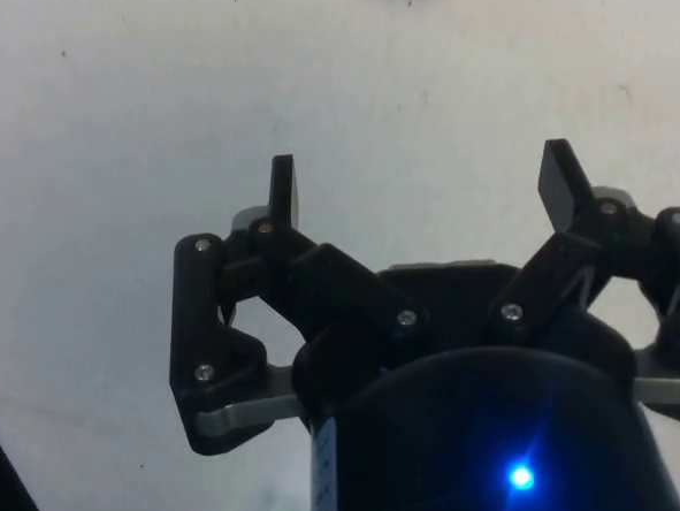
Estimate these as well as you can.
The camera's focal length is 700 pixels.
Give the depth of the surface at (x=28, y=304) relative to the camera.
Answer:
552mm
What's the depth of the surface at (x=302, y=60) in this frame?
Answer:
444mm
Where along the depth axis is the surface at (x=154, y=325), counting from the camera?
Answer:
569mm
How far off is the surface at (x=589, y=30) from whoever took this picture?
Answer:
440mm
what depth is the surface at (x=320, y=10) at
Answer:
427mm
